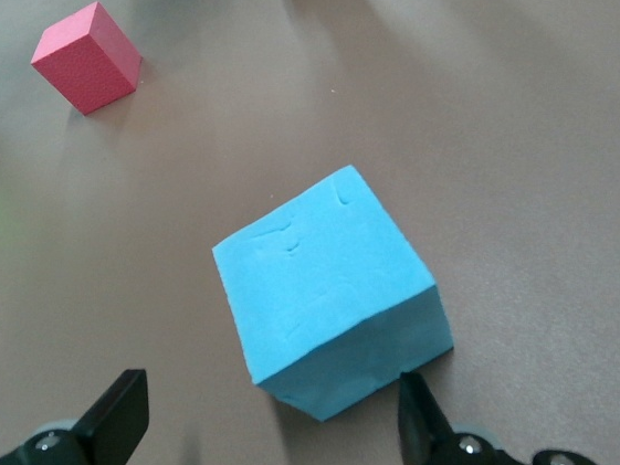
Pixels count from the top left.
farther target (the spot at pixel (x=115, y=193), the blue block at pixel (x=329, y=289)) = The spot at pixel (x=115, y=193)
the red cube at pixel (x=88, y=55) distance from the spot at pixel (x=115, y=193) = 13.2 cm
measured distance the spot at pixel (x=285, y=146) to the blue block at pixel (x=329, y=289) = 15.5 cm
